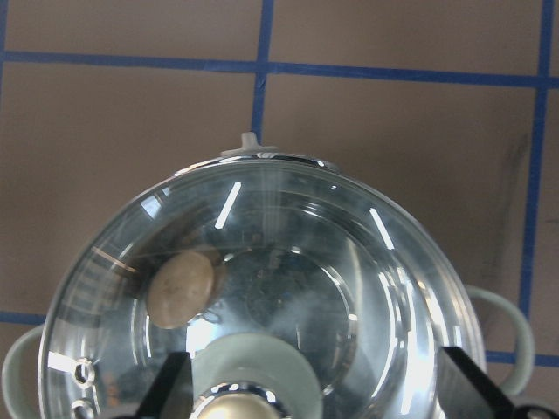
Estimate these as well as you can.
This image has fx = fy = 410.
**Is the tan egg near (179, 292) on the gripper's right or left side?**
left

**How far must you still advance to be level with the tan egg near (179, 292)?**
~0.114 meters

